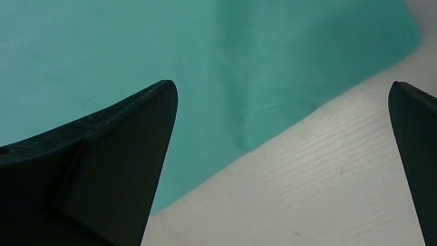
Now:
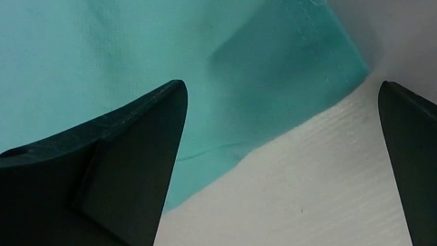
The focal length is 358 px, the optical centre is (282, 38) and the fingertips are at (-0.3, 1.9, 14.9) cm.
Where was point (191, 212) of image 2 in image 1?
[264, 156]
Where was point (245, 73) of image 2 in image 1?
[330, 42]
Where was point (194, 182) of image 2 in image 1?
[274, 126]
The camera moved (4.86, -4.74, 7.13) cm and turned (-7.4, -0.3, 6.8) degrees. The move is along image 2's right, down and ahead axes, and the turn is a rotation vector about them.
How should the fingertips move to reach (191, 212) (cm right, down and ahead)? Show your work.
In image 1: (264, 156)
Lens distortion: small
Corrected for the turn = (264, 156) rotated by (7.4, 0.3, -6.8) degrees = (277, 108)
Parallax in y = 108 - 212 = -104 px
Pixels from centre = 108 - 38 = 70 px
Depth = (focal length * move down - pixels from centre * move ahead) / parallax = (358 * (-4.74) - 70 * 7.13) / (-104) = (-1696.92 - 499.1) / (-104) = -2196.02 / (-104) = 21.1 cm
Right of the camera = (x - centre x) * depth / focal length = (191 - 282) * 21.1 / 358 = -5.4 cm
Down from the camera = (y - centre y) * depth / focal length = (212 - 38) * 21.1 / 358 = 10.3 cm
Offset = (right, down, depth) - fingertips = (-5.4, 10.3, 21.1) - (-0.3, 1.9, 14.9) = (-5.1, 8.4, 6.2) cm
Would the fingertips close on that exact spot? no
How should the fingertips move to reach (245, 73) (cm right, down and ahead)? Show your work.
In image 1: (330, 42)
Lens distortion: small
Corrected for the turn = (330, 42) rotated by (7.4, 0.3, -6.8) degrees = (330, -10)
Parallax in x = 330 - 245 = 85 px
Pixels from centre = 330 - 282 = 48 px
Depth = (focal length * move right - pixels from centre * move ahead) / parallax = (358 * 4.86 - 48 * 7.13) / 85 = (1739.88 - 342.24) / 85 = 1397.64 / 85 = 16.4 cm
Right of the camera = (x - centre x) * depth / focal length = (245 - 282) * 16.4 / 358 = -1.7 cm
Down from the camera = (y - centre y) * depth / focal length = (73 - 38) * 16.4 / 358 = 1.6 cm
Offset = (right, down, depth) - fingertips = (-1.7, 1.6, 16.4) - (-0.3, 1.9, 14.9) = (-1.4, -0.3, 1.5) cm
Would the fingertips close on that exact spot? maybe
